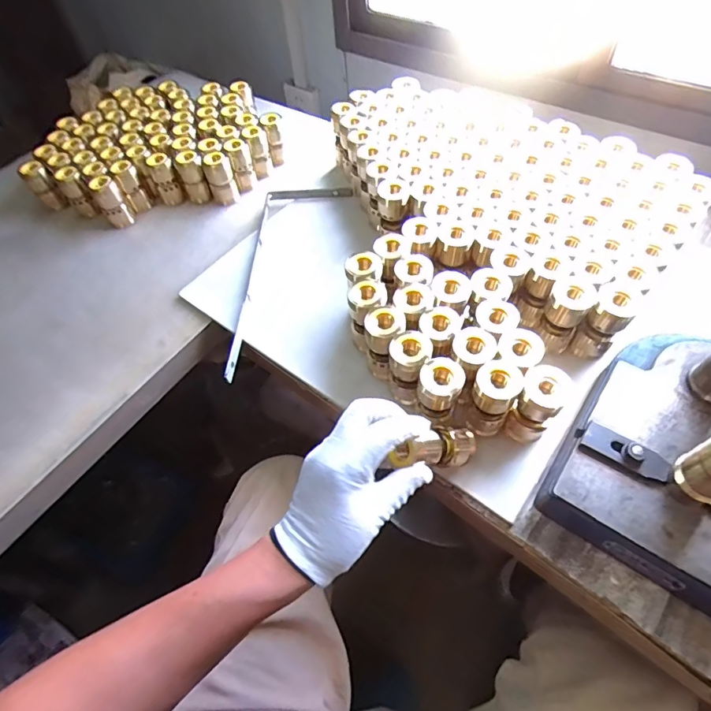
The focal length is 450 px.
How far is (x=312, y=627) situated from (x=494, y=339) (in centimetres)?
39.7

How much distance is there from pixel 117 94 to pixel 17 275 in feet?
1.291

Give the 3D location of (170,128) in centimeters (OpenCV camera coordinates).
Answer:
(-30.9, -38.0, 75.7)

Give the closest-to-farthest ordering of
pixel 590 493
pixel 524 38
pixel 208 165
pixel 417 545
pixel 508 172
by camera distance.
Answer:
1. pixel 590 493
2. pixel 508 172
3. pixel 208 165
4. pixel 524 38
5. pixel 417 545

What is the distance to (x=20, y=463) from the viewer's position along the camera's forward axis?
497 millimetres

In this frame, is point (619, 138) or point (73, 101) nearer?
point (619, 138)

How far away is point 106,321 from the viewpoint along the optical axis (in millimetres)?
607

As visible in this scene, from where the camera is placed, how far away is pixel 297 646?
0.524 metres

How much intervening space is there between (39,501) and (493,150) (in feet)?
2.297

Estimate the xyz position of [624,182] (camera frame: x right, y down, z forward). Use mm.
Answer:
(329, -211, 553)

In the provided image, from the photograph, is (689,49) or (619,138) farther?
(689,49)

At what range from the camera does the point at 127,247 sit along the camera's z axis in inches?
27.48

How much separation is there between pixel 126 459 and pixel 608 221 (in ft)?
3.925

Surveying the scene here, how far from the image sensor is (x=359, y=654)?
91.8 centimetres

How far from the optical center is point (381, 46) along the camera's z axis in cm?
87.7

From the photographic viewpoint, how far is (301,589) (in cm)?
35.1

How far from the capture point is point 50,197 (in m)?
0.755

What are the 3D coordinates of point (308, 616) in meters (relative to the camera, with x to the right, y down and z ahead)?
(-0.055, 0.308, 0.534)

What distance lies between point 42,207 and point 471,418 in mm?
768

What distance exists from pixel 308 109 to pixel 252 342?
72.4 centimetres

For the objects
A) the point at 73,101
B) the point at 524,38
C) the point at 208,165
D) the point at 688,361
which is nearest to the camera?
the point at 688,361

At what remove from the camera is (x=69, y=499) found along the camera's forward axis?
3.744ft

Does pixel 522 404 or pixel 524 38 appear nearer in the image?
pixel 522 404
